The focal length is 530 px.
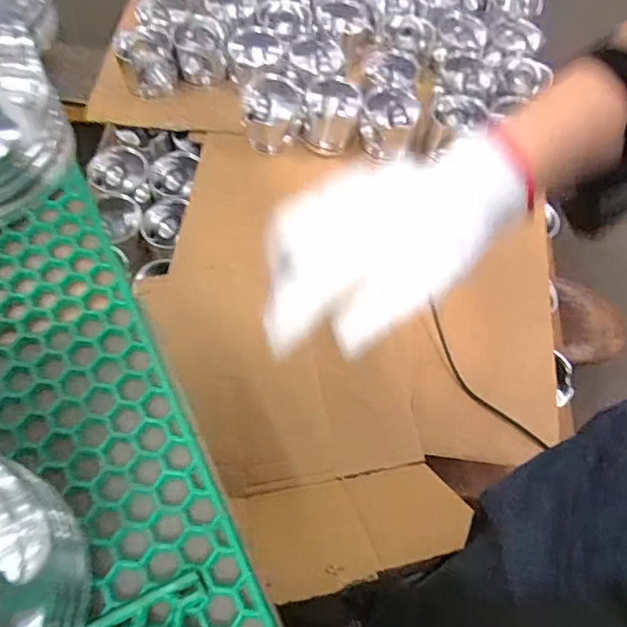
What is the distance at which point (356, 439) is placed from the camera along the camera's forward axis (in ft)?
2.12

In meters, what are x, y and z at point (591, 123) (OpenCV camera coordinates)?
(0.152, -0.103, 0.292)

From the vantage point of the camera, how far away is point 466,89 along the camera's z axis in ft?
2.97

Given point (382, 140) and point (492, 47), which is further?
point (492, 47)

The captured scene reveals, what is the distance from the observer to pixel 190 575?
0.541 feet

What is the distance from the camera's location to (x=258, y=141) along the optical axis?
2.722 ft

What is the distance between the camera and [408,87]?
85.1 centimetres

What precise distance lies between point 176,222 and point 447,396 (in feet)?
1.56

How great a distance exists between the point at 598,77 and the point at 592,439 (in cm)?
23.4

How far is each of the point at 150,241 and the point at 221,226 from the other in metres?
0.12

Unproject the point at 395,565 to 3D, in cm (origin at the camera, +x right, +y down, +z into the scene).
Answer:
(6.8, 20.8, 42.6)

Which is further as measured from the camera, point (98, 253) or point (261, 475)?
point (261, 475)

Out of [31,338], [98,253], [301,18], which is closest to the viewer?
[31,338]

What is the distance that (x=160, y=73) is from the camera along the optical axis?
845mm

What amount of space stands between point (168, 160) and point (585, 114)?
0.68 meters

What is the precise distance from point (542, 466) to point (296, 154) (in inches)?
24.10

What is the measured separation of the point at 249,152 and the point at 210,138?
0.227 feet

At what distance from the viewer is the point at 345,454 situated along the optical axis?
0.64 m

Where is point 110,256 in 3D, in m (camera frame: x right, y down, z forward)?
(-0.086, -0.024, 0.225)

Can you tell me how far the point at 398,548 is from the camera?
0.45 meters

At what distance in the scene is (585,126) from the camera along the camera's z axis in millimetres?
293

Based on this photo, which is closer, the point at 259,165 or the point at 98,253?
the point at 98,253

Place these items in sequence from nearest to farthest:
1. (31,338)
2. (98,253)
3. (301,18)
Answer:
1. (31,338)
2. (98,253)
3. (301,18)
